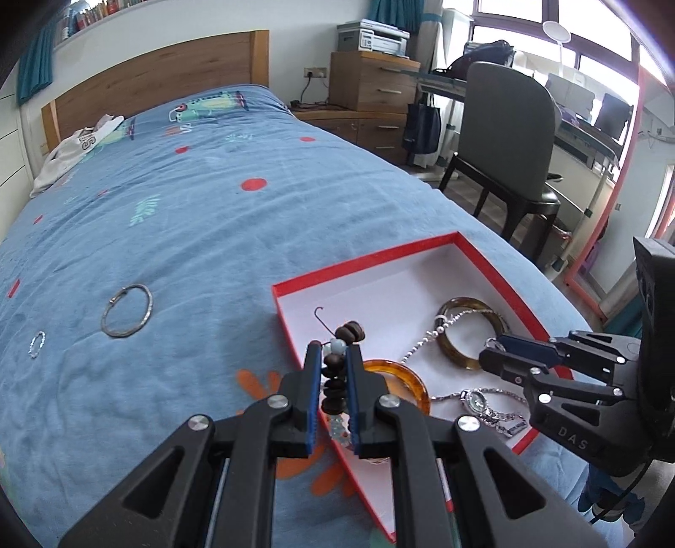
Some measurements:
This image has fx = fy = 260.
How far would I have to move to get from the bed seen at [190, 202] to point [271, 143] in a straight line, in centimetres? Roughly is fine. 32 cm
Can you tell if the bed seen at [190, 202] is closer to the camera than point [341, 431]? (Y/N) N
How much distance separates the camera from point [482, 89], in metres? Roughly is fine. 0.61 m
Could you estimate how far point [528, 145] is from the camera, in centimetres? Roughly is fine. 58 cm
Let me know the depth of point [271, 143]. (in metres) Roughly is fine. 0.57 m
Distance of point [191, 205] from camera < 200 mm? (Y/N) N
